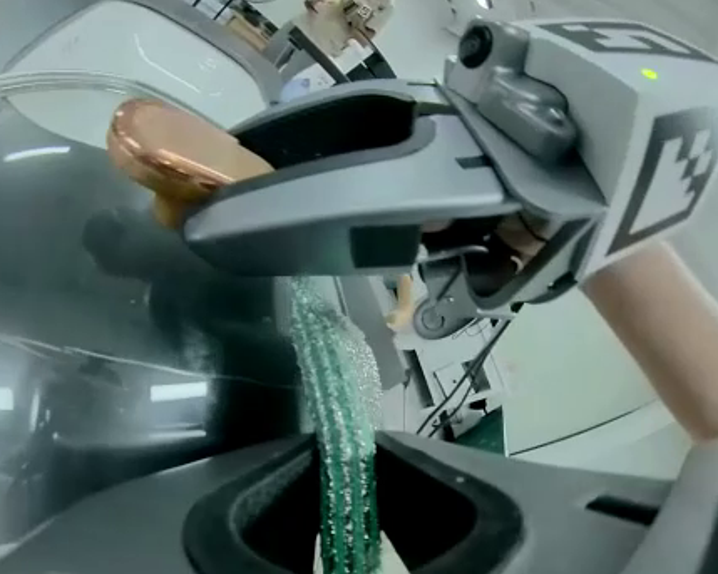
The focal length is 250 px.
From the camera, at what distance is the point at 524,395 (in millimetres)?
2121

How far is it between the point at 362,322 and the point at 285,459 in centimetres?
22.8

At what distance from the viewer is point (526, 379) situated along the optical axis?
7.051ft

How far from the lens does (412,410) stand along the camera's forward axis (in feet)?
6.442

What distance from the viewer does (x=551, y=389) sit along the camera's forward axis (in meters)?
2.026

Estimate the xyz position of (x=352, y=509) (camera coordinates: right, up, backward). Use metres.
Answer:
(-0.001, -0.065, -0.058)

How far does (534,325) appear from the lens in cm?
221.6

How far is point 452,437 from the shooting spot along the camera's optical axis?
2.118 m

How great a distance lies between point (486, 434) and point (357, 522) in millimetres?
2389

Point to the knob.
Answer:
(169,158)

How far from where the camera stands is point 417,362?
2166 mm

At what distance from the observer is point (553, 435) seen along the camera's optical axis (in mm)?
1906

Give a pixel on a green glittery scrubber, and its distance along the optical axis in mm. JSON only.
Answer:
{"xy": [337, 425], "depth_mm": 71}

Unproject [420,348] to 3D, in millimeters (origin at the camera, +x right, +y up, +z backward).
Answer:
(548, -539, -2142)
